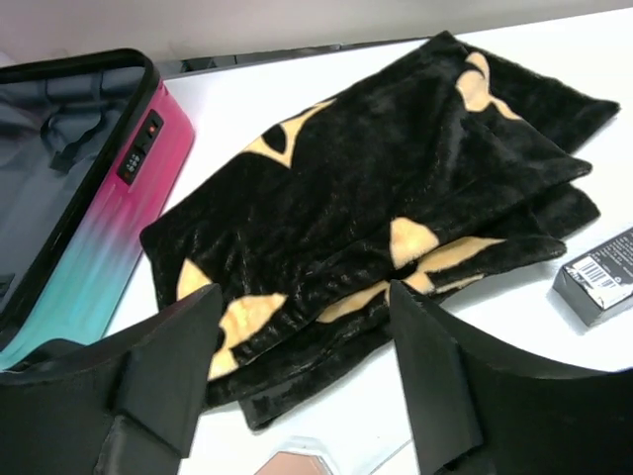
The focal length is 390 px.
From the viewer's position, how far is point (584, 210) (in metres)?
0.331

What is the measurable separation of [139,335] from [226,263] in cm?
29.0

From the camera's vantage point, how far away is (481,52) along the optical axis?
45.3 centimetres

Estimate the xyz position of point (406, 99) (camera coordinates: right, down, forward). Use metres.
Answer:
(0.094, -0.152, 0.420)

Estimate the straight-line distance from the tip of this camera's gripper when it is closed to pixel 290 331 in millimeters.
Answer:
200

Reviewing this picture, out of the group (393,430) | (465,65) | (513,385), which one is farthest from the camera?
(465,65)

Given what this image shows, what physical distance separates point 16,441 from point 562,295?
1.150ft

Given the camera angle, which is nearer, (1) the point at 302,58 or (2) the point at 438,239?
(2) the point at 438,239

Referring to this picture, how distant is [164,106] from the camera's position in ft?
1.585

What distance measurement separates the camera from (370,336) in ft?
1.057

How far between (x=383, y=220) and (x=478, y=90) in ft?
0.593

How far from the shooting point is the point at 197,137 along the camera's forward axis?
0.556 m

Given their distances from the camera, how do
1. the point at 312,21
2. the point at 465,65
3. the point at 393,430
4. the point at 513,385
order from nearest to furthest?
1. the point at 513,385
2. the point at 393,430
3. the point at 465,65
4. the point at 312,21

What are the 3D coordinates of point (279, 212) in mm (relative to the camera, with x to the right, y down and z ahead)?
(-38, -27, 379)

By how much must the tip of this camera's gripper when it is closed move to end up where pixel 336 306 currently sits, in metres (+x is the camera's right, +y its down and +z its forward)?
(0.021, 0.038, 0.190)

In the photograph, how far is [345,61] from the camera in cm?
53.5

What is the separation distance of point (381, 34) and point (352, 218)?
0.332 metres

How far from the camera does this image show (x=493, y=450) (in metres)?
0.064

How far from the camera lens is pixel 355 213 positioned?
35.9 centimetres

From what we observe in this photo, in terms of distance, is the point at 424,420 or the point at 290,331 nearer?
the point at 424,420

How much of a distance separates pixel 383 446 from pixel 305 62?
1.631 ft

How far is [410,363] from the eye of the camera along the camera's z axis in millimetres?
116

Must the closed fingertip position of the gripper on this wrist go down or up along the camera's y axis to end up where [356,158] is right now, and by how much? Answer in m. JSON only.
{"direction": "up", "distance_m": 0.099}

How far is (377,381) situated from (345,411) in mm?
36

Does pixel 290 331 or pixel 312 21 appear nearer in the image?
pixel 290 331

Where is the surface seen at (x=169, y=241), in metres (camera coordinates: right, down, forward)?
(-0.157, 0.002, 0.412)

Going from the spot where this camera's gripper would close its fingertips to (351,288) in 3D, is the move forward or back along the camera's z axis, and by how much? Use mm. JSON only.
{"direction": "forward", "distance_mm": 177}
